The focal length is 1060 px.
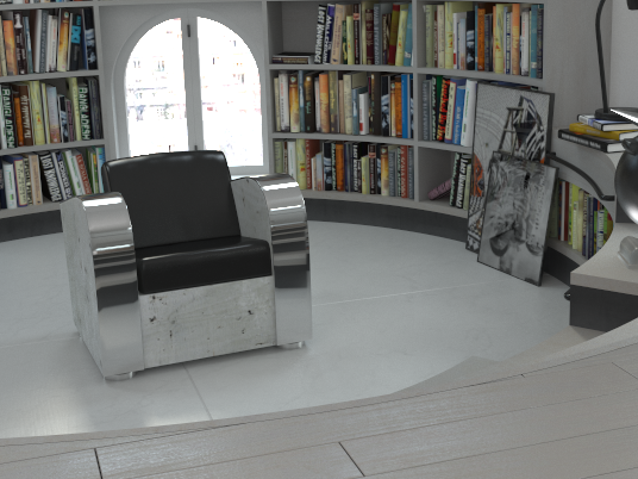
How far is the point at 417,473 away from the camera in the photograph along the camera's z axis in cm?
168

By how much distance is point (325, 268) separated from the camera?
5.19m

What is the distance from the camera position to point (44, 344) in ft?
14.1

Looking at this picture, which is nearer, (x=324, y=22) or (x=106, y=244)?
(x=106, y=244)

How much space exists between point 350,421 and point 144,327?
212 cm

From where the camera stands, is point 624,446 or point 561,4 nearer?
point 624,446

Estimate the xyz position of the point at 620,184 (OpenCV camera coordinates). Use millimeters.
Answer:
(933, -171, 3231)

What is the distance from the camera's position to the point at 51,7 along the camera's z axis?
18.8 feet

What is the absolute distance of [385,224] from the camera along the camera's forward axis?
5910mm

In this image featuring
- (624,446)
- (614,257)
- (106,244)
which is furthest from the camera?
(106,244)

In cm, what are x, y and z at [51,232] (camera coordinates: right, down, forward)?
(-151, -4, 602)

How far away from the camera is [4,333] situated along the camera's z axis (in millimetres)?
4447

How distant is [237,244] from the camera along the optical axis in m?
4.00

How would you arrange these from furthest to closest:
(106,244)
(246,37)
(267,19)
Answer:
(246,37)
(267,19)
(106,244)

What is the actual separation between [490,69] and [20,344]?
2.61m

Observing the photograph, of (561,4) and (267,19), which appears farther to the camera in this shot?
(267,19)

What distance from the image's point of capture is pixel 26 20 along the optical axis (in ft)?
18.9

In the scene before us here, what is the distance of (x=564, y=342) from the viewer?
3156 millimetres

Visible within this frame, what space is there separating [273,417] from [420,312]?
266 cm

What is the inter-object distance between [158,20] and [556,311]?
3179mm

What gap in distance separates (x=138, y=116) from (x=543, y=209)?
26454 mm

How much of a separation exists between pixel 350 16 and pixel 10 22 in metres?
1.84

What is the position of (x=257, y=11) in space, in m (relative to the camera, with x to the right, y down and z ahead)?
(-0.36, -1.35, 6.22)
